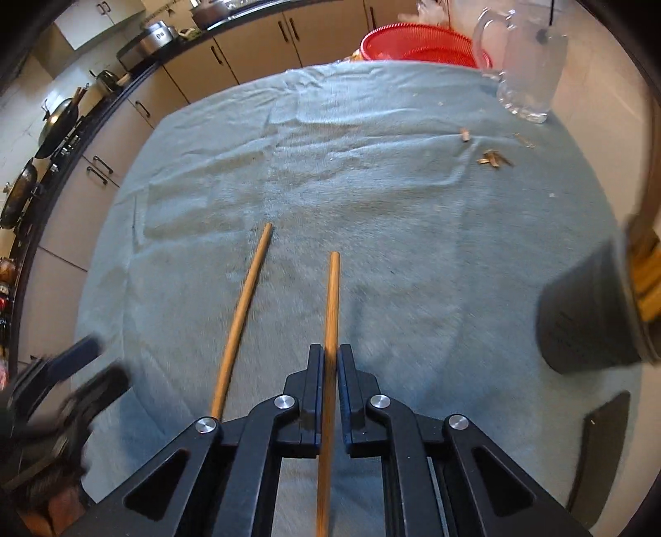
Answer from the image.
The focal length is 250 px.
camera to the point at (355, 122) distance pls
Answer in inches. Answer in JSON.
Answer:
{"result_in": 8.9}
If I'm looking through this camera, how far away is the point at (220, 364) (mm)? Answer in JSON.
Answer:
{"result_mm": 173}
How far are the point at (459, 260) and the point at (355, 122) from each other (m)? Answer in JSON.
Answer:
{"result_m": 0.179}
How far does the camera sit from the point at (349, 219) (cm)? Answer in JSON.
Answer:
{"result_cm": 18.9}
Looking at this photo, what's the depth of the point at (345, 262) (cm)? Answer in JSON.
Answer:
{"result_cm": 17.8}
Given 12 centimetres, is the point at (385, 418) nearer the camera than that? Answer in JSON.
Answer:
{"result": true}
